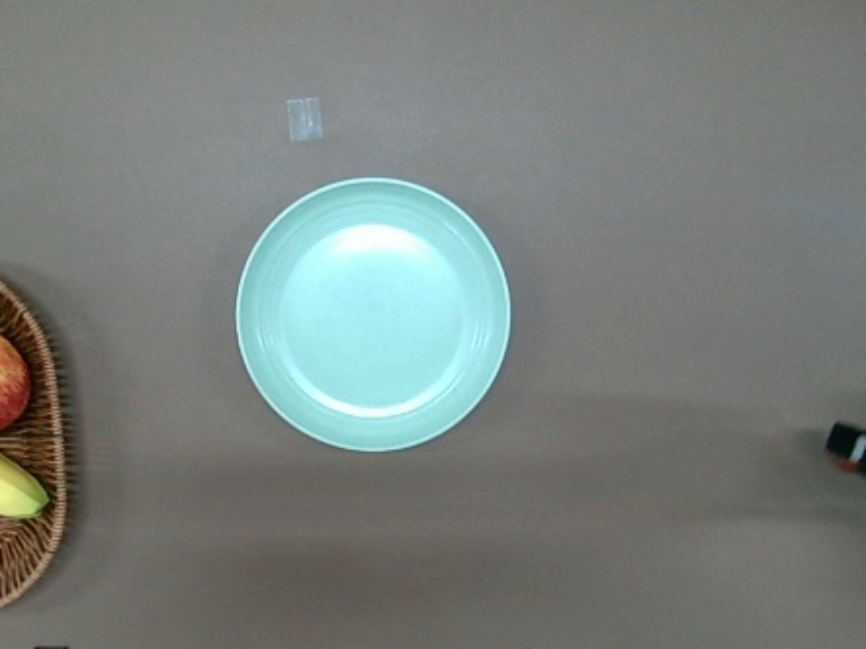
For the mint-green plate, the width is 19.7 cm.
